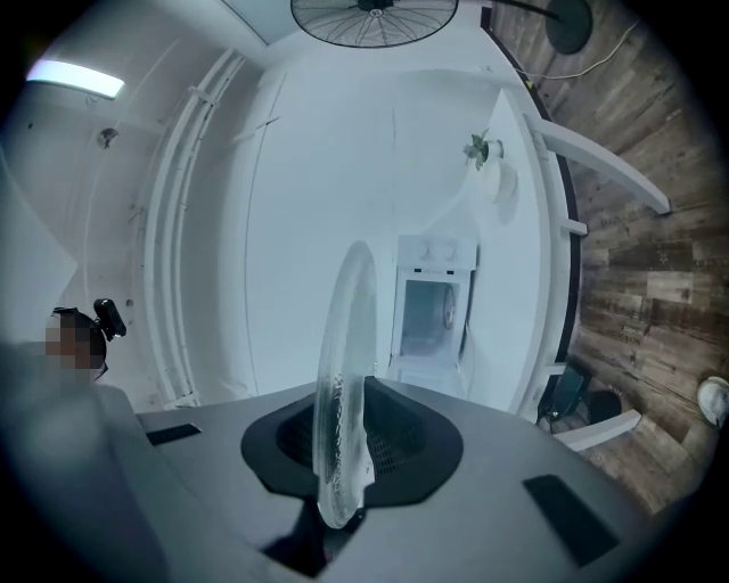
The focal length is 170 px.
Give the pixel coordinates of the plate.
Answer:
(347, 352)

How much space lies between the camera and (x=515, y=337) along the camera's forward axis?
0.814ft

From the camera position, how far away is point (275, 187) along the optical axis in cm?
99.6

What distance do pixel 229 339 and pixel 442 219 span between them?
1.880m

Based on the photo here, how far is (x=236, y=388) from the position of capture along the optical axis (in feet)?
4.599

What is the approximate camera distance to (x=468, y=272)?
48.9 cm

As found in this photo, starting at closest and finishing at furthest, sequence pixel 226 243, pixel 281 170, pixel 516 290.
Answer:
pixel 516 290, pixel 281 170, pixel 226 243

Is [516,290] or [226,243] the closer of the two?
[516,290]

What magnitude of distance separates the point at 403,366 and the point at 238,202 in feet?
5.225

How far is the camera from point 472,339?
0.473 m

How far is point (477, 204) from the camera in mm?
451

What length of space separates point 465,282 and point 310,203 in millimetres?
910

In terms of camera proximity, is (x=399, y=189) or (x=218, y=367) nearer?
(x=399, y=189)

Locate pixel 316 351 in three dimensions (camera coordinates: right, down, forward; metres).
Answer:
(-0.289, 0.383, 1.035)

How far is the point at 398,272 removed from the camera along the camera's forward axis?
555 mm

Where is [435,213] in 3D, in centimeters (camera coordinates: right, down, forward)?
(35.5, -37.2, 74.9)

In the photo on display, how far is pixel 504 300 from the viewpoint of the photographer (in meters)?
0.309

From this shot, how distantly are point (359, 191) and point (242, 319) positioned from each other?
1.281m
